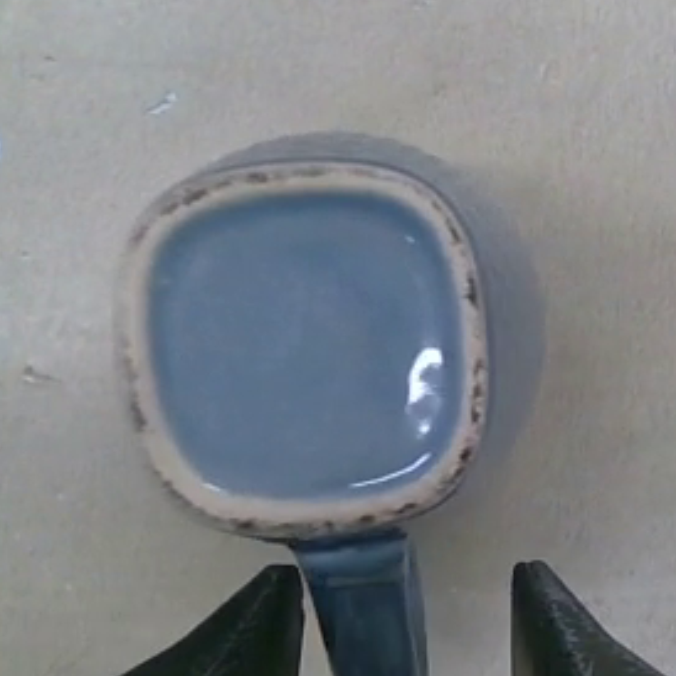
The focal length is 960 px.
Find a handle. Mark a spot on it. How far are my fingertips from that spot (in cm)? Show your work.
Where the fingertips would meet: pixel (405, 584), depth ≈ 14.8 cm
Handle: pixel (361, 581), depth ≈ 12.9 cm
Forward = object depth - fingertip depth = 12.9 - 14.8 = -1.9 cm
Right of the fingertips ≈ -0.5 cm
Down from the fingertips ≈ -0.4 cm
Total distance = √(forward² + right² + down²) = √((-1.9)² + (-0.5)² + (-0.4)²) = 2.0 cm
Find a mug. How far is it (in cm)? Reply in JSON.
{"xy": [334, 317], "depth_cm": 10.8}
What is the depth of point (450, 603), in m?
0.20
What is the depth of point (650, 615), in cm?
20.2
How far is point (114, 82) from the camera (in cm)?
19.0
